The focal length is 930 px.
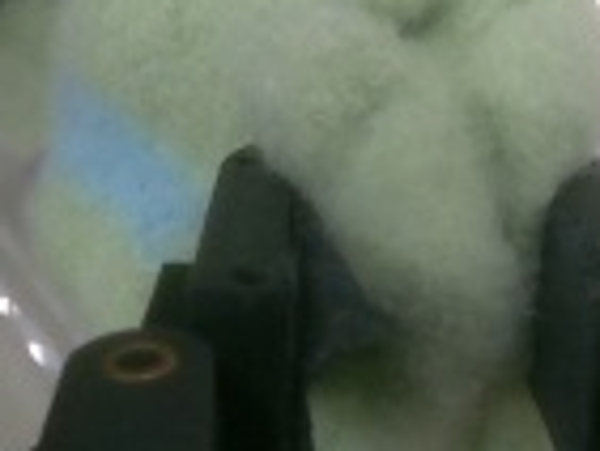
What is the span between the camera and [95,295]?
98 mm

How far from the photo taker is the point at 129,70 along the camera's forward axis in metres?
0.089

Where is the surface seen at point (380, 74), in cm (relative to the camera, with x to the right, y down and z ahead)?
(0.7, -1.3, 7.9)

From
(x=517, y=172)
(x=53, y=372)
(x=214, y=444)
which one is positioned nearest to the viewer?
(x=214, y=444)

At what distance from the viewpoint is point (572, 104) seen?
0.269 feet

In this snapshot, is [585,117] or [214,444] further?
[585,117]

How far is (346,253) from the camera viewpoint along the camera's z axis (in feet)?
0.275

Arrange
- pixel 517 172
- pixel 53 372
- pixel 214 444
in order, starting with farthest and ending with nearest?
pixel 53 372, pixel 517 172, pixel 214 444

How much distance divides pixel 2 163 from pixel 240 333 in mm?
135

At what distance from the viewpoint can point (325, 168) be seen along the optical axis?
0.083 metres

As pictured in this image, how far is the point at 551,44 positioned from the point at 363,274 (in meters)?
0.026

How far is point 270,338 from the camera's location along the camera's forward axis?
0.072 m

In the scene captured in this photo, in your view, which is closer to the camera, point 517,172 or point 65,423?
point 65,423

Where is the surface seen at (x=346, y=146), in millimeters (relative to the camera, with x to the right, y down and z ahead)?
(4, -7, 81)

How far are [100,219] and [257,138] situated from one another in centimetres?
2.0

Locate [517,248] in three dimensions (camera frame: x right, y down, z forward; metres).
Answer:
(0.020, 0.002, 0.085)

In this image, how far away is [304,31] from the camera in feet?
0.272

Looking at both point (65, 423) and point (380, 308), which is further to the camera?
point (380, 308)

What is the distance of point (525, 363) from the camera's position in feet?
0.290

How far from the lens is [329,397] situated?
8.8cm

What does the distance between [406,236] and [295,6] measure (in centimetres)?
2.4

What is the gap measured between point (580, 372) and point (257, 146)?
0.036m

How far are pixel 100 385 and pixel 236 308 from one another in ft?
0.038
